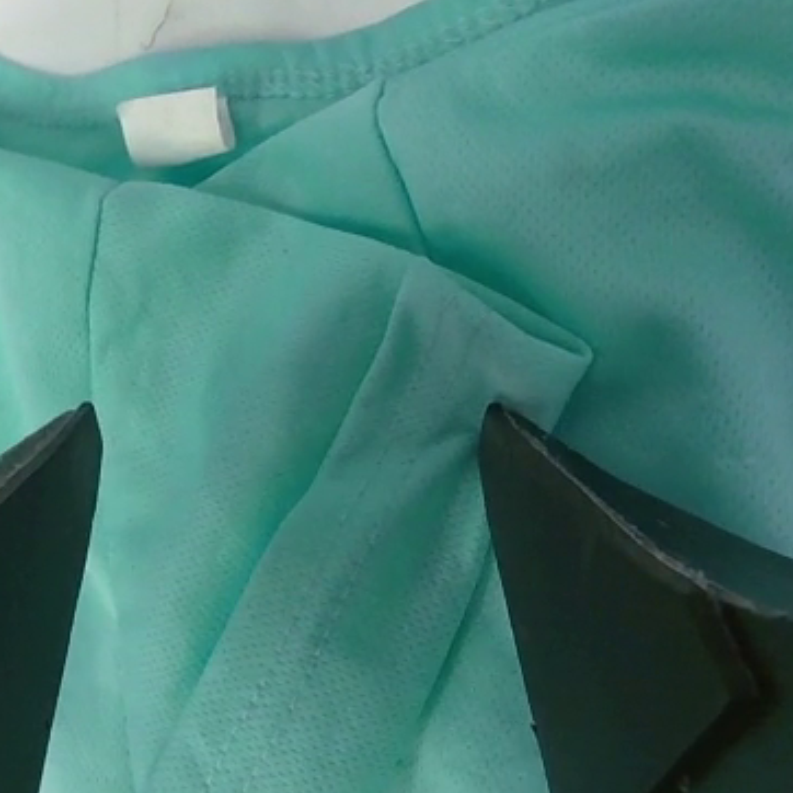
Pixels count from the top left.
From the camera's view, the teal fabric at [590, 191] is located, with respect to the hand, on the right.
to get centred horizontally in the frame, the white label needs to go right.
